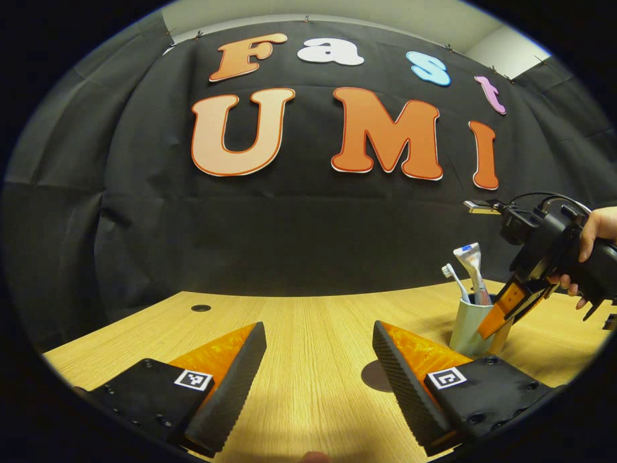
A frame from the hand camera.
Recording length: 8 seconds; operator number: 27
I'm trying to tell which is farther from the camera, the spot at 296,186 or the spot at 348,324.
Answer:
The spot at 296,186
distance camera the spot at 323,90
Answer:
0.504 metres
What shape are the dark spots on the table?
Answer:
They look round, like flat ovals from this angle.
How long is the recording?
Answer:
The recording is 8 seconds long.
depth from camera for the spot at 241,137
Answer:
0.507 metres
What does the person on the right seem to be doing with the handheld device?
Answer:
Gripping or moving a cup
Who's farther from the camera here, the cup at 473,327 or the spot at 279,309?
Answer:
The spot at 279,309
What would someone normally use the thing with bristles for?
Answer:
It is a toothbrush, normally used for cleaning teeth.
